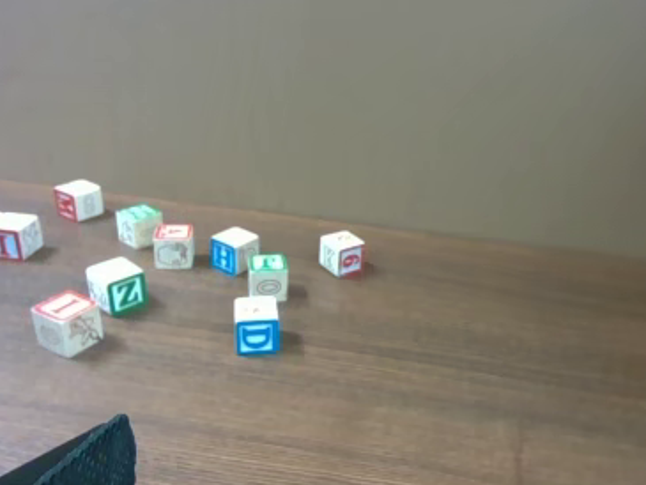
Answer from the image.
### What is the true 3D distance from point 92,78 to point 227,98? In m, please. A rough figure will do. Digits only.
0.14

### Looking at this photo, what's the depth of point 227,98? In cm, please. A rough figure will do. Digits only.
60

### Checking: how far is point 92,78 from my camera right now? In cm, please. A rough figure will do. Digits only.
63

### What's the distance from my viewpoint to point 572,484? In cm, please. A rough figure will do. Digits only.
31

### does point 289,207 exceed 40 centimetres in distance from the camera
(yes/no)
Yes.

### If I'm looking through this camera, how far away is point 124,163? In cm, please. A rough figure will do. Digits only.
66

